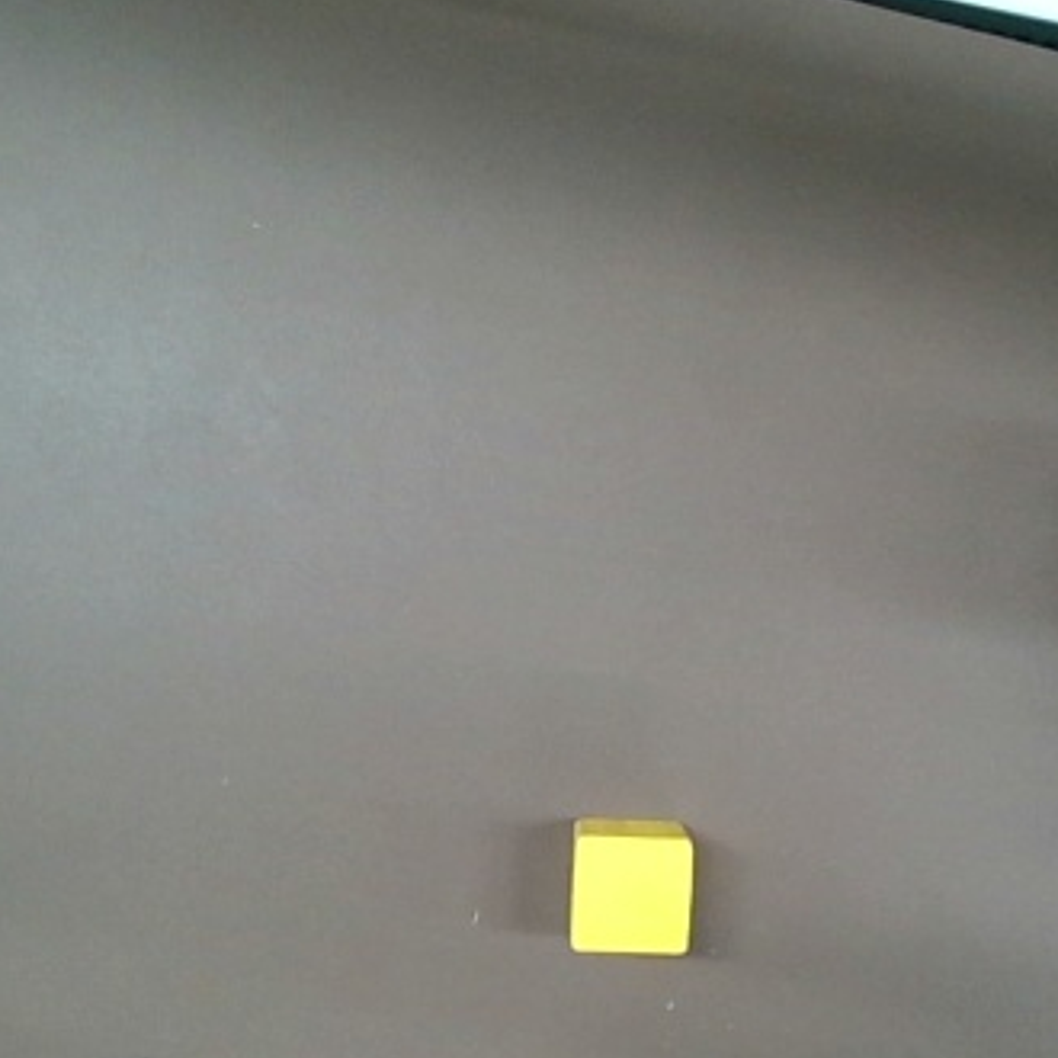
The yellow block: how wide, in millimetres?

My estimate is 50mm.

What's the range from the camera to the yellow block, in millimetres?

Depth: 524mm.

